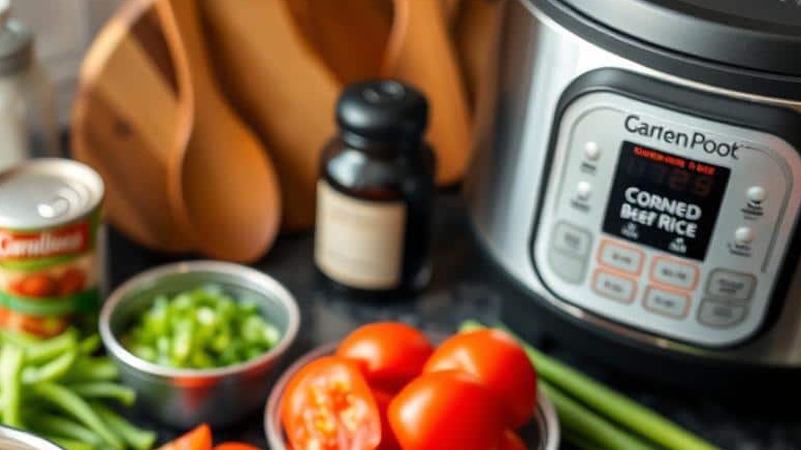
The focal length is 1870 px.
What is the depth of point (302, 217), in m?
1.169
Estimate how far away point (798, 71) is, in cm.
87.6
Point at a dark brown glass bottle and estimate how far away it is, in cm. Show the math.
Pixel: (376, 191)
Opposite edges: (372, 293), (382, 79)
Size in the image = sqrt((382 - 372)^2 + (293 - 79)^2) = 214 px
Real size: about 12.0 cm
Distance from the camera = focal length * real size / size in the image = 1870 * 12.0 / 214 = 104.9 cm
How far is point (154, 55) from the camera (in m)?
1.101
